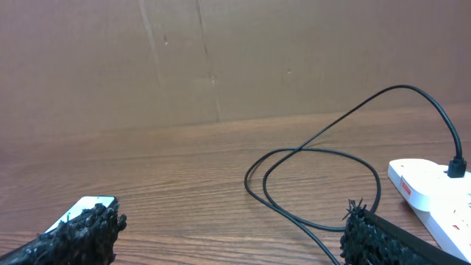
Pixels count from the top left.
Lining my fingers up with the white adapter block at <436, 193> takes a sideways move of 0.219 m right.
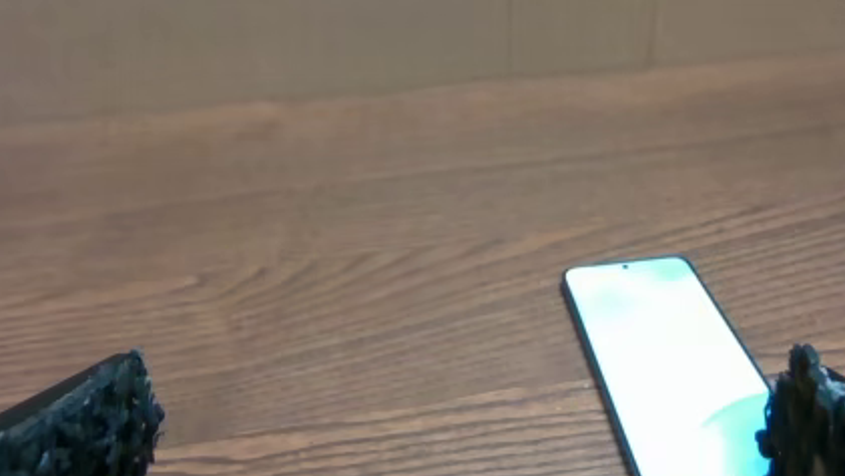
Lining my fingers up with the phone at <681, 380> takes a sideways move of 0.096 m right.
